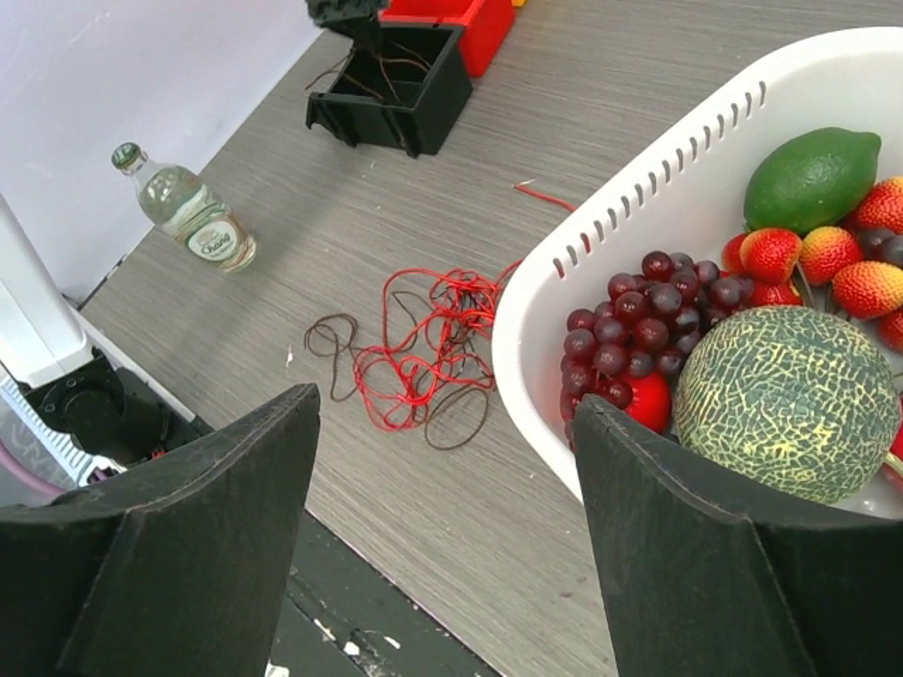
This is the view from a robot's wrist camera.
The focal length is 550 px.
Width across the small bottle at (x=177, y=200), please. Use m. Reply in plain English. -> A grasp on the small bottle at (x=177, y=200) requires a jaw opening of about 0.061 metres.
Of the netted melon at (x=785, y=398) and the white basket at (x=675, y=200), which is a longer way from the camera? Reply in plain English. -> Of the netted melon at (x=785, y=398) and the white basket at (x=675, y=200), the one farther from the camera is the white basket.
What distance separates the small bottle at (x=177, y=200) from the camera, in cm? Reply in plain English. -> The distance from the camera to the small bottle at (x=177, y=200) is 53.2 centimetres.
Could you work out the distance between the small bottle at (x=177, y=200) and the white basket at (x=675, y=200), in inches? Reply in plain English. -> Taking depth into account, the small bottle at (x=177, y=200) and the white basket at (x=675, y=200) are 17.7 inches apart.
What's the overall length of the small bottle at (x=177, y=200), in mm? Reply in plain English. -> The longest visible dimension of the small bottle at (x=177, y=200) is 166 millimetres.
